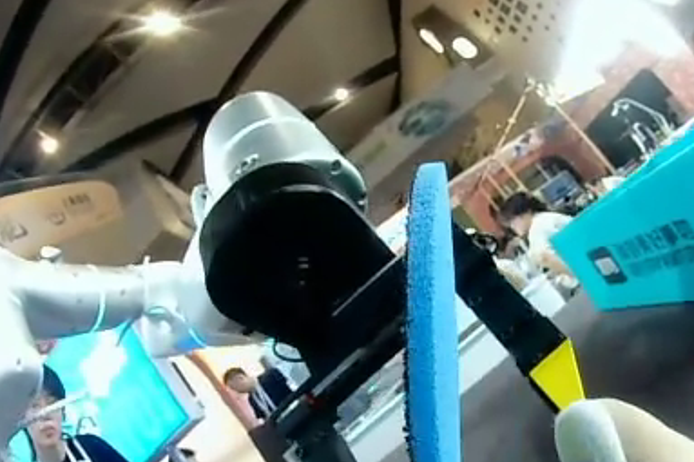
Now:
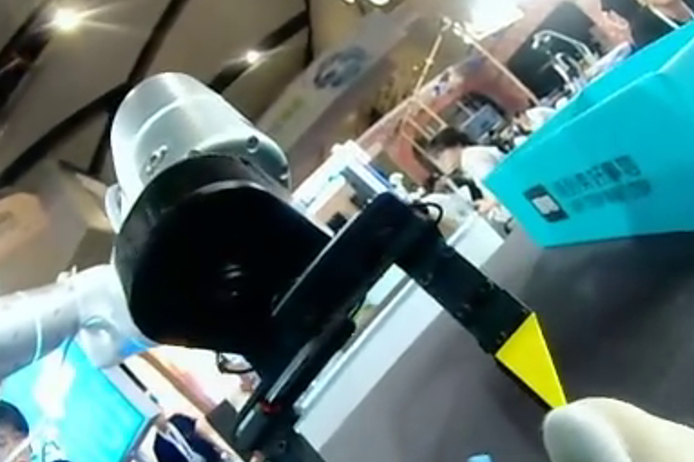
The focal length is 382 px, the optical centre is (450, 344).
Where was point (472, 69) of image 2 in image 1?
[552, 133]
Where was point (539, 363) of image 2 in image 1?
[569, 384]
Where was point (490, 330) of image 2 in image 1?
[528, 352]
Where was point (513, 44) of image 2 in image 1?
[594, 110]
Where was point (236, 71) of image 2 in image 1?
[324, 107]
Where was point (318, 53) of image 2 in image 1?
[404, 100]
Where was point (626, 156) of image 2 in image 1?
[683, 220]
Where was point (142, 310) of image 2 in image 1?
[216, 285]
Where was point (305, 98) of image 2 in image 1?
[389, 143]
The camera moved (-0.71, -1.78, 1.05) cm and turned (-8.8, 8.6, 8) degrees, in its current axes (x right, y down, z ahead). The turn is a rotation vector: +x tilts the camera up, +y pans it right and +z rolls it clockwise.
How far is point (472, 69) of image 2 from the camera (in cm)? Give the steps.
Same point in image 1: (552, 133)
Lens distortion: too large to triangulate
Depth: about 504.6 cm
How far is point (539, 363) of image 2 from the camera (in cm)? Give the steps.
Same point in image 1: (569, 384)
Lens distortion: small
Without the rotation = (569, 384) rotated by (8.8, -8.6, -8) degrees = (509, 312)
Shift in y = 312 - 363 = -51 px
Pixels from centre = 312 - 344 = -32 px
Depth = (focal length * move down - pixels from centre * move ahead) / shift = (382 * (-1.78) - (-32) * 1.05) / (-51) = (-679.96 - (-33.6)) / (-51) = -646.36 / (-51) = 12.7 cm
